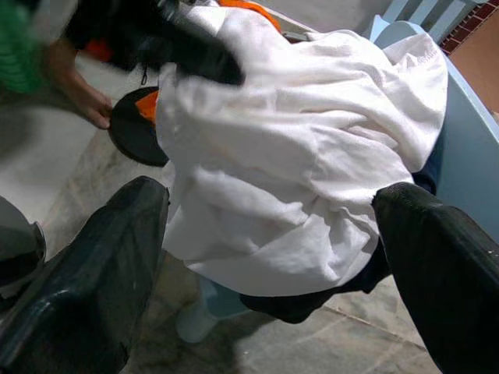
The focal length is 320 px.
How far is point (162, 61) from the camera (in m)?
0.198
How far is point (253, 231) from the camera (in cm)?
24.6
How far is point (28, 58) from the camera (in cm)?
89.9
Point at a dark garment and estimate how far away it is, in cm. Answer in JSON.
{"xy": [293, 309], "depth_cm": 36.2}
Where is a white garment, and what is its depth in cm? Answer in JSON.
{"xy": [283, 157], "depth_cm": 23.1}
